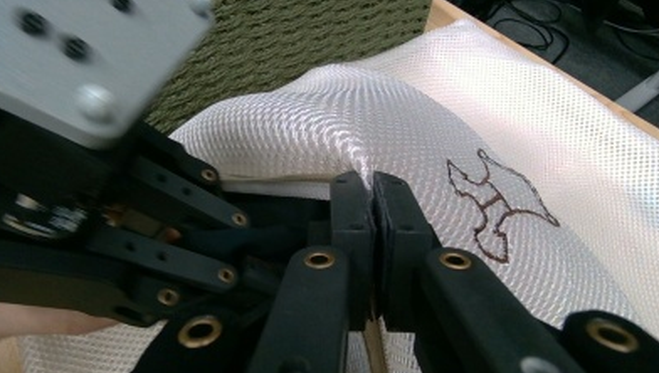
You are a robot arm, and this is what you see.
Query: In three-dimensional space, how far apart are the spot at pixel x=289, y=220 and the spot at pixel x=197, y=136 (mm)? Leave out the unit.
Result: 58
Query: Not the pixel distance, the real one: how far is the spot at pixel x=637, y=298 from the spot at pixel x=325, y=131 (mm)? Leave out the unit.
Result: 248
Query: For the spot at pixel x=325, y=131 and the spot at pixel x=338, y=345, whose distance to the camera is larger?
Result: spot at pixel x=325, y=131
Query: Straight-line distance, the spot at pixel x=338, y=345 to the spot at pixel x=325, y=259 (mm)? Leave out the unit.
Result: 24
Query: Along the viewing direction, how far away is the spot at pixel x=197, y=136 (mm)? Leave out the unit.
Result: 164
